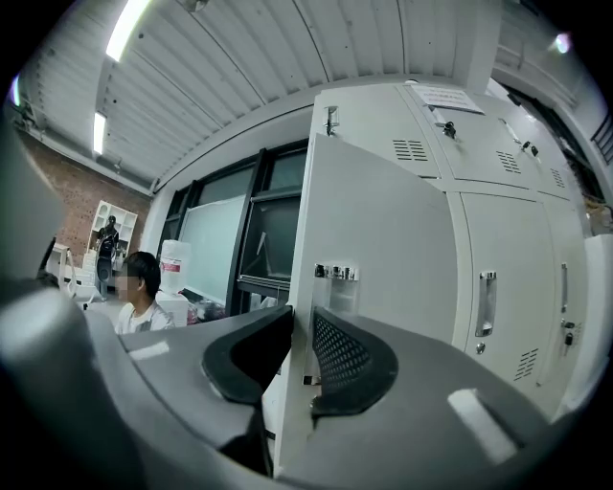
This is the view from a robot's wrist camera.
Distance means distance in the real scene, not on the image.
est. distance point (189, 151) to point (360, 140): 9.6 ft
point (196, 279) depth: 5.2 ft
range to point (174, 195): 8.1 ft
point (209, 317) depth: 5.2 ft
camera depth of point (360, 140): 0.9 ft
